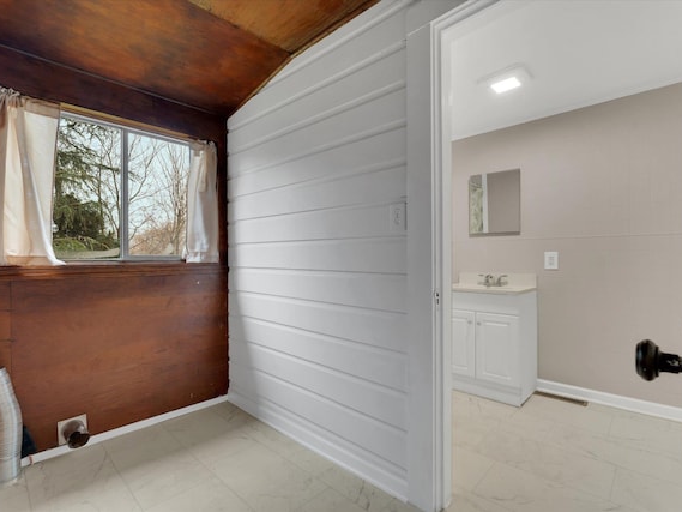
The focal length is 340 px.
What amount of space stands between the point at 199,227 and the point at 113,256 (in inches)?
23.0

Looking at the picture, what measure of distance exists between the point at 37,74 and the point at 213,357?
212 centimetres

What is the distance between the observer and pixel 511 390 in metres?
2.63

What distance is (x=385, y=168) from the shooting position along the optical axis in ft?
5.56

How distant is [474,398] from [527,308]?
0.84 m

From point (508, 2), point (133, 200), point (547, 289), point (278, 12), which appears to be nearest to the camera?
point (508, 2)

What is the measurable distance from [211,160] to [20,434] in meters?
2.01

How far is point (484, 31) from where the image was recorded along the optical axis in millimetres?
1881

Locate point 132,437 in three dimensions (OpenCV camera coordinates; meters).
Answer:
(-1.35, 1.17, 2.18)

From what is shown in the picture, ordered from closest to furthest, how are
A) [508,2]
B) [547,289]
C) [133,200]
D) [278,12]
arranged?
[508,2] → [278,12] → [133,200] → [547,289]

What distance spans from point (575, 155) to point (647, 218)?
68 centimetres

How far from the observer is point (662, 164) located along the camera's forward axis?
243cm

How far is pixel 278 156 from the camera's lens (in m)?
2.27

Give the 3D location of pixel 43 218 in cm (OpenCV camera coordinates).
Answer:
(-165, -21, 185)

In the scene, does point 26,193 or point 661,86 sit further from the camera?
point 661,86

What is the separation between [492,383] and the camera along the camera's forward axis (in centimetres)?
271

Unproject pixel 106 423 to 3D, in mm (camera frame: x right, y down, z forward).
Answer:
(-1504, 1073, 2146)

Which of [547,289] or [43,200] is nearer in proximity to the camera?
[43,200]

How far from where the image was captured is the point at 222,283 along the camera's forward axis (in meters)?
2.73

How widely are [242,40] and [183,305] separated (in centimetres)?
181

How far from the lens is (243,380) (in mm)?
2588

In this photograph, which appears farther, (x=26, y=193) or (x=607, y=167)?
(x=607, y=167)

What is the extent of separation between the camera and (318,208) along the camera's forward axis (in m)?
2.01
